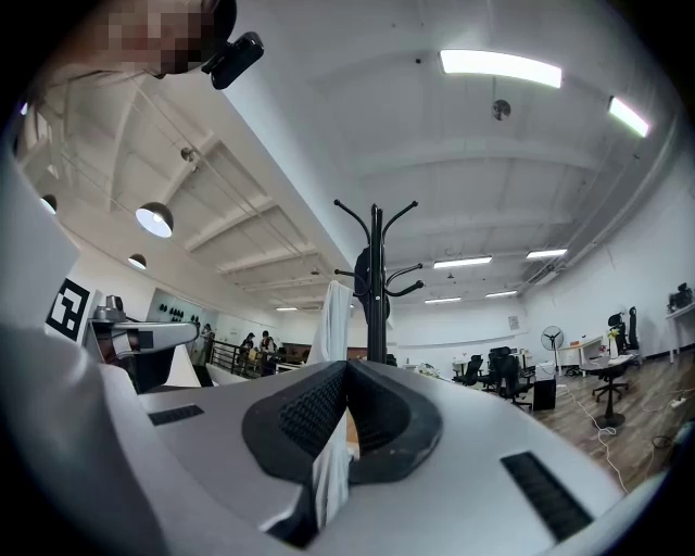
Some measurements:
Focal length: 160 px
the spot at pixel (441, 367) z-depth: 4.79 meters
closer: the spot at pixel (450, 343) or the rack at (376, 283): the rack at (376, 283)
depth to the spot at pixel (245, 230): 3.51 meters
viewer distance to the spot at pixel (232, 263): 4.84 meters
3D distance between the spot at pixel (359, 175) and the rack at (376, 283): 2.56 meters
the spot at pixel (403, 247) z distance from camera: 3.79 meters
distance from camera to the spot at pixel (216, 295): 5.03 meters
